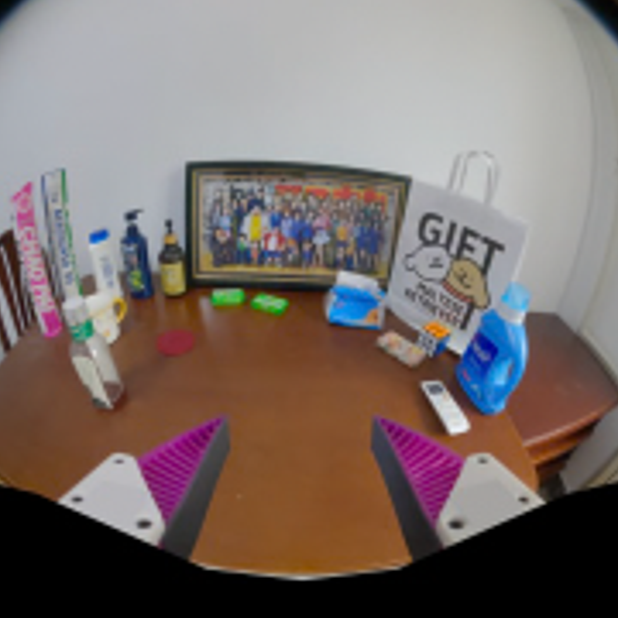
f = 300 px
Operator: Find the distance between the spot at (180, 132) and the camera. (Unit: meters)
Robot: 0.659 m
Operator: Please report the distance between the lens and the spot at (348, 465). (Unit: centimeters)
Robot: 39.6 cm
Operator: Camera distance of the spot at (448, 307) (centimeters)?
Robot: 63.2 cm
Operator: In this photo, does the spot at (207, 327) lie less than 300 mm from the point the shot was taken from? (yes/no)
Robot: no
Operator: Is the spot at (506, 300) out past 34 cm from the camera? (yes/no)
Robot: yes
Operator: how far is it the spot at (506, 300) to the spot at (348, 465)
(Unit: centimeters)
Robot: 38.2 cm
